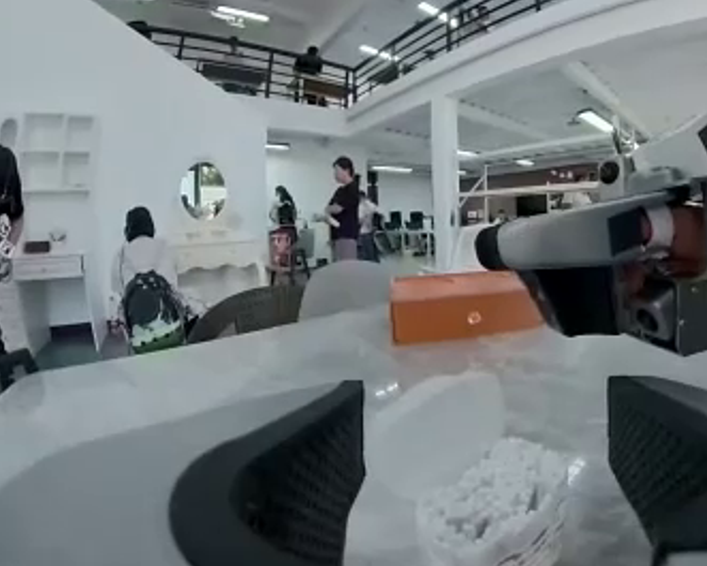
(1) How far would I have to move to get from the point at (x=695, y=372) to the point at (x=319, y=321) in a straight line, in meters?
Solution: 0.602 meters
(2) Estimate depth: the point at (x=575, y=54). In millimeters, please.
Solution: 1882 millimeters
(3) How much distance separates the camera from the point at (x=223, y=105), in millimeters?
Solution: 3256 millimeters
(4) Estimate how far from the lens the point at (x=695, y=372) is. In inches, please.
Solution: 8.9 inches
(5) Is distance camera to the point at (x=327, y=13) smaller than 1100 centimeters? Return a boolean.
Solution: true
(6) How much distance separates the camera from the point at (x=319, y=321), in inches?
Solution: 25.6 inches
